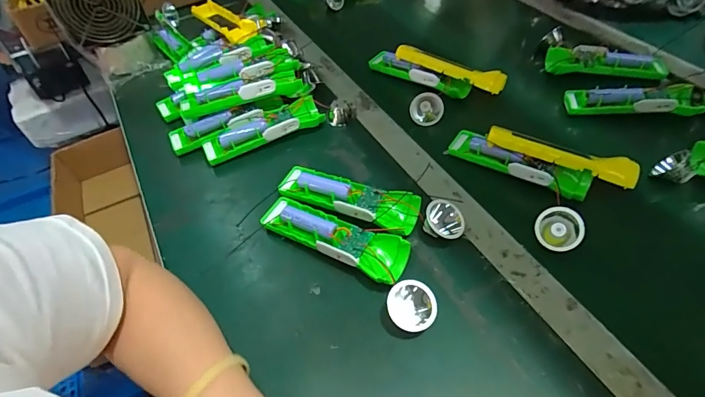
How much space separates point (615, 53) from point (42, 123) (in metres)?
1.163

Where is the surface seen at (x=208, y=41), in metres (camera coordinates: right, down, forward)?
(-0.243, -0.265, 0.697)

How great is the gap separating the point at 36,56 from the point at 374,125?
2.757 feet

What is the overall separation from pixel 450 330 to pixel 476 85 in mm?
368

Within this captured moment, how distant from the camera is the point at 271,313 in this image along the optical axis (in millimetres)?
404

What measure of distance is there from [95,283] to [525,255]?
384 mm

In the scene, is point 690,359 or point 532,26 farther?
point 532,26

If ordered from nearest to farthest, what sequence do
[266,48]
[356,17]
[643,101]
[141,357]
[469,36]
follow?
[141,357] < [643,101] < [266,48] < [356,17] < [469,36]

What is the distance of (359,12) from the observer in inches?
35.45

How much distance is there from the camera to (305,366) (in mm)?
370

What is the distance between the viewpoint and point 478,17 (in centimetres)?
136.4

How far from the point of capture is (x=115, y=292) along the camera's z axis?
300 mm

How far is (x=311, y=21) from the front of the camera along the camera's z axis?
3.156ft

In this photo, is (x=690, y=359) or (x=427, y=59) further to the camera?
(x=427, y=59)

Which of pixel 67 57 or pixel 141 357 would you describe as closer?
pixel 141 357

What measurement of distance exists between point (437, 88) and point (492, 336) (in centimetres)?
36.3

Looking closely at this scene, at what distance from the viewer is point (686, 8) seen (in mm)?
710

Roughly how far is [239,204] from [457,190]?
0.857ft

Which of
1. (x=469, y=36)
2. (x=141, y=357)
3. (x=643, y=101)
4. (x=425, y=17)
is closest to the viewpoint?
(x=141, y=357)

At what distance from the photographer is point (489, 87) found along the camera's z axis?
59.0cm

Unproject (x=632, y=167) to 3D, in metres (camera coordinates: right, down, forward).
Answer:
(0.312, -0.034, 0.460)

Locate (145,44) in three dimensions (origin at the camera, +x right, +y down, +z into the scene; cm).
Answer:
(-35.1, -26.1, 70.1)

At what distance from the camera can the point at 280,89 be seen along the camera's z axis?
564 millimetres
